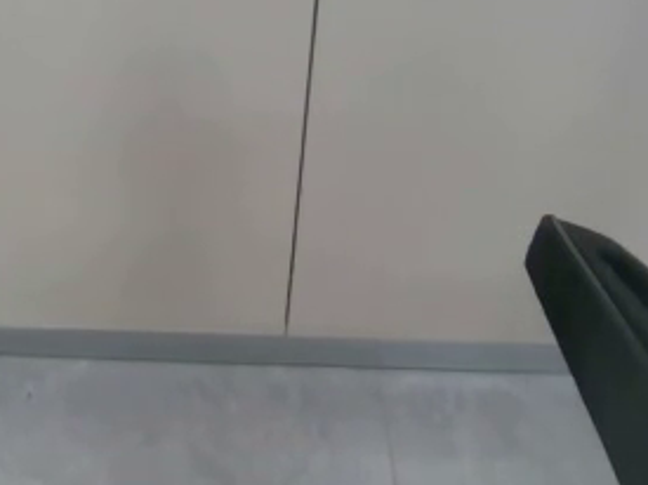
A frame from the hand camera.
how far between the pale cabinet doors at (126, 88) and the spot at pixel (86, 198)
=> 13.1 centimeters
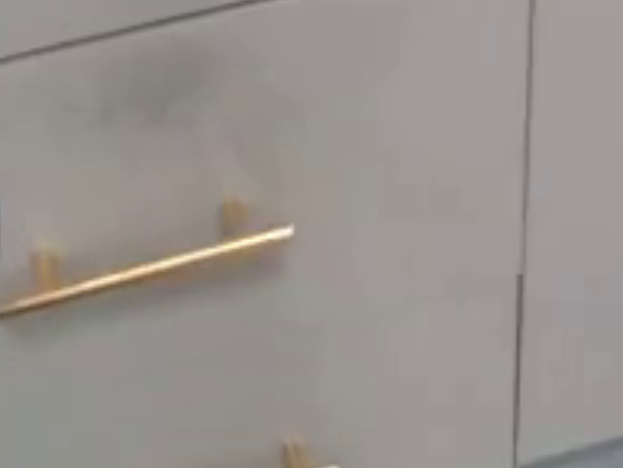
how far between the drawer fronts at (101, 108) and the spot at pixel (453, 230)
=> 24.0 centimeters
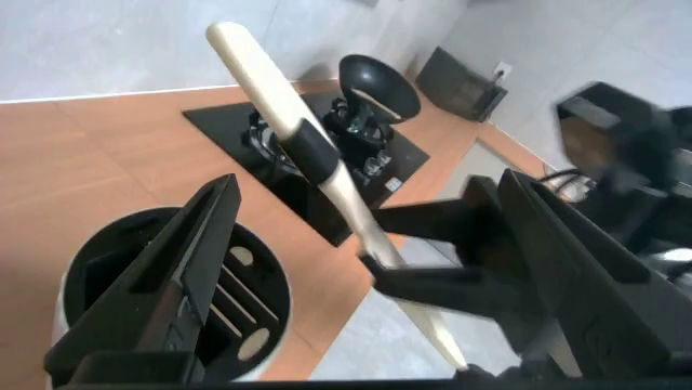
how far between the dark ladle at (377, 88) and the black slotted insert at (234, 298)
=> 89.7 centimeters
